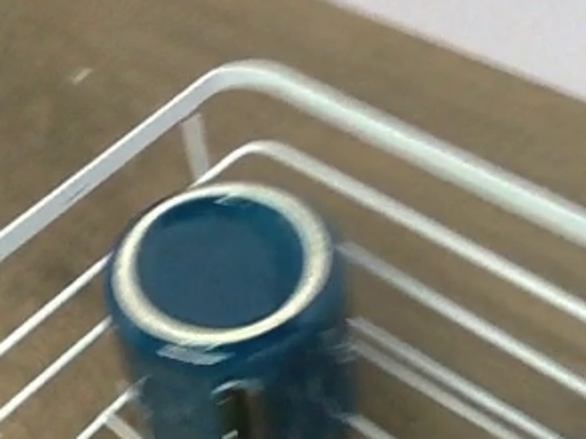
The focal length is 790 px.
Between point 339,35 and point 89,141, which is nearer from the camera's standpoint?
point 89,141

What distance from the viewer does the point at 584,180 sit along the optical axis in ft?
1.426

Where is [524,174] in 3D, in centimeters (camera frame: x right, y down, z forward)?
(12.1, -2.4, 43.7)

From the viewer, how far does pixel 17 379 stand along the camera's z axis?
1.132 feet

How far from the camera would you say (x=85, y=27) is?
534 millimetres

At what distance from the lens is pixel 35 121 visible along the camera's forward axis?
467 mm

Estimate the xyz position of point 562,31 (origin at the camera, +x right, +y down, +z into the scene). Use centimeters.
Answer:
(15.0, -10.6, 46.3)

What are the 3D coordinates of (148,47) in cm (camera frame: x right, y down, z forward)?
(-9.7, -11.5, 51.6)

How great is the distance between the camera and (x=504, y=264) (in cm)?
39.2

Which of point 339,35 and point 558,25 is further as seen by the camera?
point 339,35

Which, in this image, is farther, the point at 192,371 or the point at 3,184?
the point at 3,184

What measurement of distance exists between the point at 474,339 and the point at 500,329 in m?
0.013

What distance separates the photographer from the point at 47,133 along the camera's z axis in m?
0.458

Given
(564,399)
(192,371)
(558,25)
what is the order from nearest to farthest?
(192,371) → (564,399) → (558,25)

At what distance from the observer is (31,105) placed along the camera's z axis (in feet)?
1.560

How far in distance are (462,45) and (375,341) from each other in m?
0.230

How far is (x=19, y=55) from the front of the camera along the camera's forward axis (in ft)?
1.681

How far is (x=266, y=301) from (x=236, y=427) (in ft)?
0.132

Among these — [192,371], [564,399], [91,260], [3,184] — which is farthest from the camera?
[3,184]

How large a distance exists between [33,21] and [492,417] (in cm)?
40.2

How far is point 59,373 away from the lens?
0.348 metres

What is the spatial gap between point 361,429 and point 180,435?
0.310ft

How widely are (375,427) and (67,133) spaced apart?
0.251 metres
